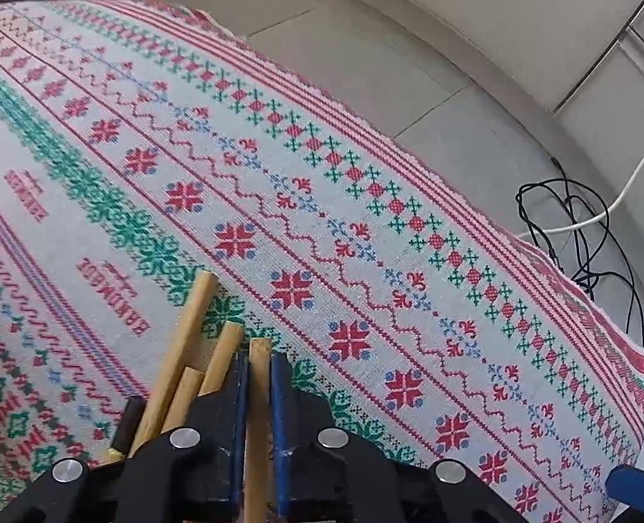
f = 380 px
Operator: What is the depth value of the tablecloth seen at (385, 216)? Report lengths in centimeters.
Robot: 16 cm
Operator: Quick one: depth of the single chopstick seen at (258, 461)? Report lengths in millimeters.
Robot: 113 mm
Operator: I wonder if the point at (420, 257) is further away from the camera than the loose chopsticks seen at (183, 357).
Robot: Yes
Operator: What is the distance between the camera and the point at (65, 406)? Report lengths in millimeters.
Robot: 110 mm
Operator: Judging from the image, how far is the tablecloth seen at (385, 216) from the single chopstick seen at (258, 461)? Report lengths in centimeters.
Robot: 11 cm
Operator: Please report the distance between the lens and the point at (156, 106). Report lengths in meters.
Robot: 0.16 m
